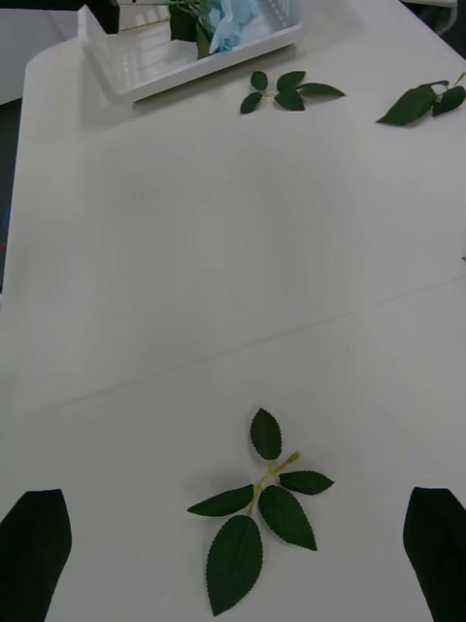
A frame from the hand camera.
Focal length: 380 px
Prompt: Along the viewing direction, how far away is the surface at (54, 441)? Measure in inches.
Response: Around 16.0 inches.

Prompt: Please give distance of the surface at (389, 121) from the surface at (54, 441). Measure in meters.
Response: It comes to 0.579 meters.

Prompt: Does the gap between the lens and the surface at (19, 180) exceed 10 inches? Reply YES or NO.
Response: YES

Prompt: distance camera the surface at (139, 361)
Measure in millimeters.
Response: Looks like 430 millimeters.

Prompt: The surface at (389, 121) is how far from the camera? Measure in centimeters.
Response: Around 51.5 centimeters.

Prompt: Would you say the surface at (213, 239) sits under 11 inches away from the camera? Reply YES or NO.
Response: NO

